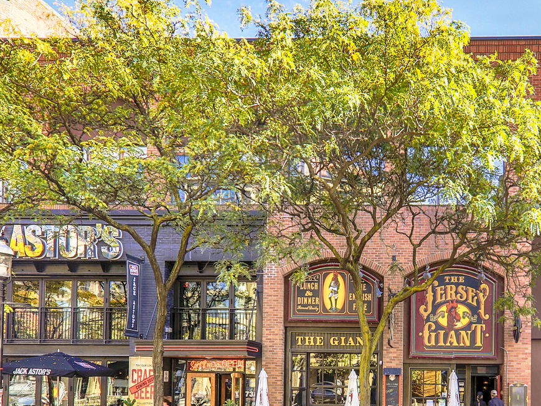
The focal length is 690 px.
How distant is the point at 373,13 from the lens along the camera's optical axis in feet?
44.4

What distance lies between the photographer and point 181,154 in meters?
15.3

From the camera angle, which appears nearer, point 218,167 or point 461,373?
point 218,167

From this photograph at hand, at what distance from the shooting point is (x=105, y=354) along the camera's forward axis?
20763 mm

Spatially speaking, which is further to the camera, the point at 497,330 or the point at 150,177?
the point at 497,330

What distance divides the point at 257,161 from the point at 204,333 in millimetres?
7919

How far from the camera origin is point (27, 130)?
14.0 metres

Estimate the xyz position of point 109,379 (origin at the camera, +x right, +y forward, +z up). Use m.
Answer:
(-4.97, 21.16, -5.45)

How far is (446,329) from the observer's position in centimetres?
1917

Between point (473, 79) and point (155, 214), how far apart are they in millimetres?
7036

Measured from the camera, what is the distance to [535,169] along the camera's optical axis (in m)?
13.0

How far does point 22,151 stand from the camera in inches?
537

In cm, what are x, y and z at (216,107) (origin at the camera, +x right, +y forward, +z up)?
(-99, 1301, 176)

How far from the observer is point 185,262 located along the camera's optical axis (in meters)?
20.6

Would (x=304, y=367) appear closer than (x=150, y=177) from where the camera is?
No

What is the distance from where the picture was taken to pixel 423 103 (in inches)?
498

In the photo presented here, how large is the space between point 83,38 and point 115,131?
92.1 inches

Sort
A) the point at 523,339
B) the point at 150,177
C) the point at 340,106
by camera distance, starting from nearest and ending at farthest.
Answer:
the point at 340,106
the point at 150,177
the point at 523,339

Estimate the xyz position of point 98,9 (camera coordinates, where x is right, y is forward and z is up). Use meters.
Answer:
(-3.46, 14.32, 3.88)

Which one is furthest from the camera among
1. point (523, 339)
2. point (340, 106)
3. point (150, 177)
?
point (523, 339)

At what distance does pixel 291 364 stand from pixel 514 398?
6.27 metres

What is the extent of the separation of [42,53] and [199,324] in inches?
348

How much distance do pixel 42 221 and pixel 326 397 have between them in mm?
9845
